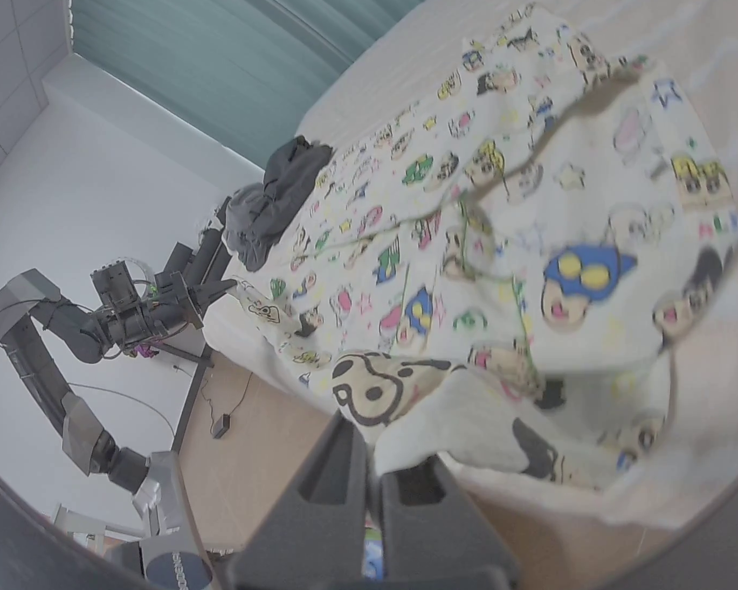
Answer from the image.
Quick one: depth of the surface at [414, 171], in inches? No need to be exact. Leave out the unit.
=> 13
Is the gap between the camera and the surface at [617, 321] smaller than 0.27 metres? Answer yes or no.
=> yes
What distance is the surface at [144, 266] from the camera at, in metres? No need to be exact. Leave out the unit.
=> 2.12
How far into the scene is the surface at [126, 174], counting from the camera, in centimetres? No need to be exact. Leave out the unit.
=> 186
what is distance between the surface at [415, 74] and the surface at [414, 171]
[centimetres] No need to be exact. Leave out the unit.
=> 32
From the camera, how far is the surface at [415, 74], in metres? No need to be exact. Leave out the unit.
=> 0.46
